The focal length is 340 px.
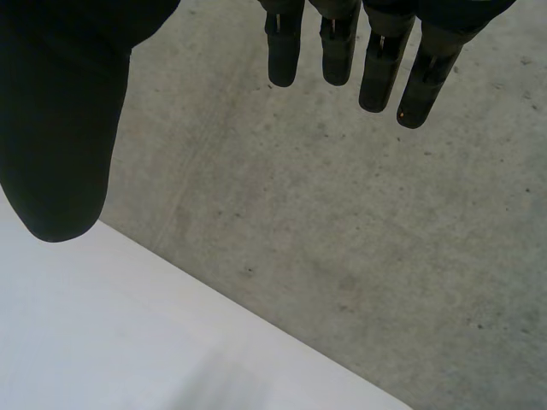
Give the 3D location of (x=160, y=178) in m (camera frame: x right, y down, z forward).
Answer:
(-0.236, -0.052, 0.721)

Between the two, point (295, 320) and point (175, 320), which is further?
point (295, 320)

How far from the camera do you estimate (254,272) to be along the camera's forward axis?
2.305ft

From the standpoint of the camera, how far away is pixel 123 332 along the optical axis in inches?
18.62

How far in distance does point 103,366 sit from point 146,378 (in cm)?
5.4

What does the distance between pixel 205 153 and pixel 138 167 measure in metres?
0.16

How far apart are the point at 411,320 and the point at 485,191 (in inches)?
10.89

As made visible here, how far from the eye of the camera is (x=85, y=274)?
1.836 feet

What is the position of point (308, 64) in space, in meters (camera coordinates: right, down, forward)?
(0.071, -0.262, 0.638)

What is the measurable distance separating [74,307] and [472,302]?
2.206 feet

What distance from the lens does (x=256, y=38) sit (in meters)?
0.65

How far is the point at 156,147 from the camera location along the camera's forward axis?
2.348 feet

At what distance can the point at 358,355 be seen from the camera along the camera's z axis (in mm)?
677

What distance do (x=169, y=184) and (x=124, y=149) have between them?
128 millimetres

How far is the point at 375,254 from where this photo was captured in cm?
64.9

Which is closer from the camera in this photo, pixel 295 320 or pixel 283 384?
pixel 283 384

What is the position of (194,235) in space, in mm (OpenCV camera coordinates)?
(-162, 71, 720)

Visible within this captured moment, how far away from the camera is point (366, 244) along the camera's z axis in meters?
0.65

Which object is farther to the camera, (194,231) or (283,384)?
(194,231)

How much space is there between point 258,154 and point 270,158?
1.02 inches

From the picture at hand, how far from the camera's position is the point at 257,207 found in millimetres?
687
